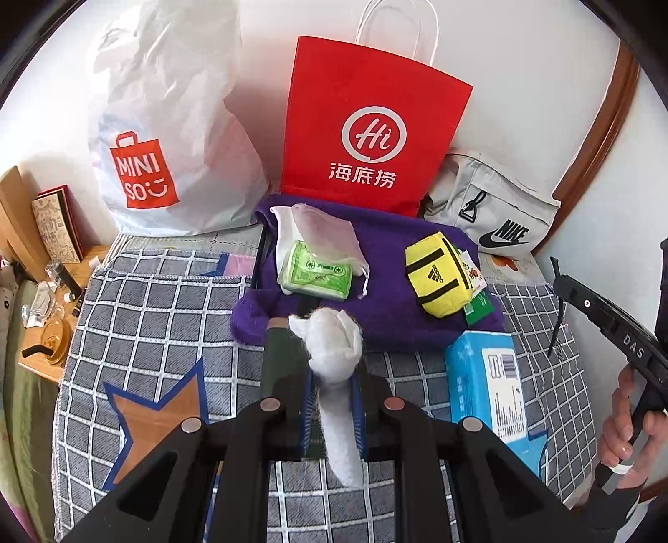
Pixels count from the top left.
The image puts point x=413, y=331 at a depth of 27.5 centimeters.
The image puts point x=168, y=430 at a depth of 19.0 centimeters.
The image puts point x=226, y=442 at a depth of 6.5 centimeters.
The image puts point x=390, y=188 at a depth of 35.7 centimeters.
